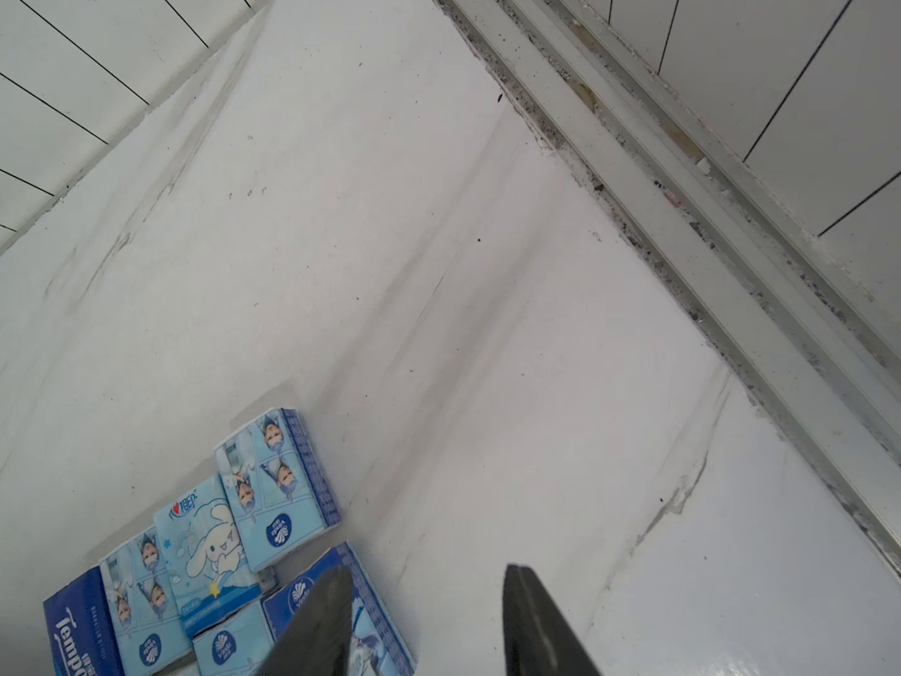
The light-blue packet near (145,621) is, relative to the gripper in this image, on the left.
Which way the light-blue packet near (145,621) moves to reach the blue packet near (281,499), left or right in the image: right.
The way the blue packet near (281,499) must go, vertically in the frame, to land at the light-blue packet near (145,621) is down.
